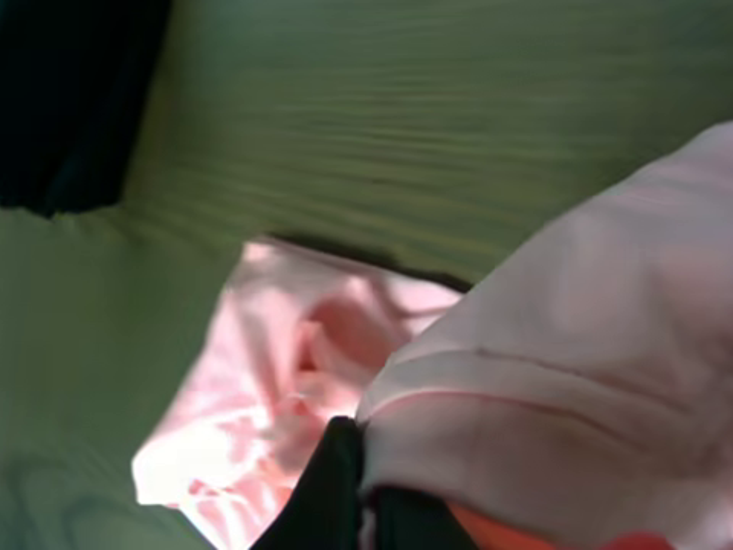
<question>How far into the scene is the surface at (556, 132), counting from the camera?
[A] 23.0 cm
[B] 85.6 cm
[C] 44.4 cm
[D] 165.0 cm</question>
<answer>A</answer>
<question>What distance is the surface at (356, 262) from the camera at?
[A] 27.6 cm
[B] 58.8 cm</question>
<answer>A</answer>
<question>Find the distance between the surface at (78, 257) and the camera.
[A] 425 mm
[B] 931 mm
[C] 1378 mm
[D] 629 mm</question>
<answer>A</answer>
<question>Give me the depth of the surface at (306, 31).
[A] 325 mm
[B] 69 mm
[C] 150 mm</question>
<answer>A</answer>
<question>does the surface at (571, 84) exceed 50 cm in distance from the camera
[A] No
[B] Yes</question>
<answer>A</answer>
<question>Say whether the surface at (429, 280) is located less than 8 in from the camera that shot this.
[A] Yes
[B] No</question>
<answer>B</answer>
